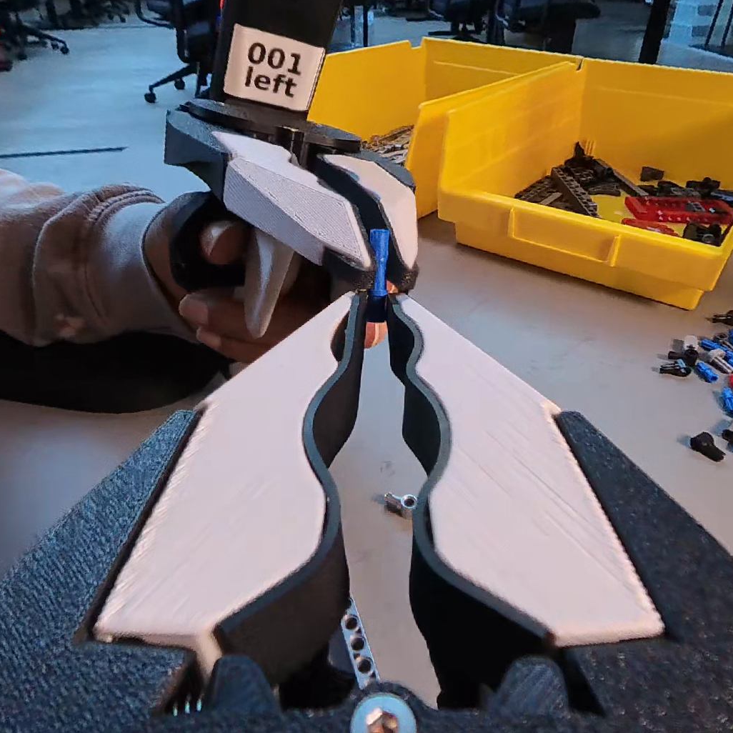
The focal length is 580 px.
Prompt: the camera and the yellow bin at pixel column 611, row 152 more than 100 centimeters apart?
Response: no

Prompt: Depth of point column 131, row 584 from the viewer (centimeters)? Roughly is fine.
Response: Maybe 7 centimeters.

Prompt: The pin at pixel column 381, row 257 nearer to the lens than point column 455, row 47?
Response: yes

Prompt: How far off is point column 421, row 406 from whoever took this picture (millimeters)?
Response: That's 102 millimeters.

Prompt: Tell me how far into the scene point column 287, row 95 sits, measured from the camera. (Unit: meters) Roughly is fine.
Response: Roughly 0.26 meters from the viewpoint.

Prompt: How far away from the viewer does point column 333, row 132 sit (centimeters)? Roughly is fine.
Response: It's about 25 centimeters away.

